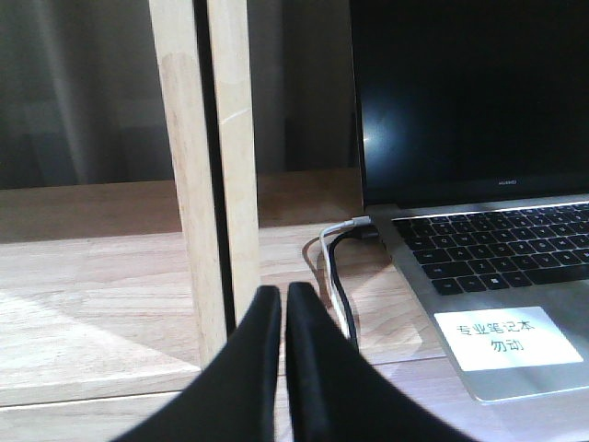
1. Say the depth of point (187, 30).
Roughly 7.9 inches.
2. What is the distance between the camera and point (497, 30)?
Roughly 17.5 inches.
3. Estimate how far from the lens point (512, 343) is.
Roughly 11.6 inches.
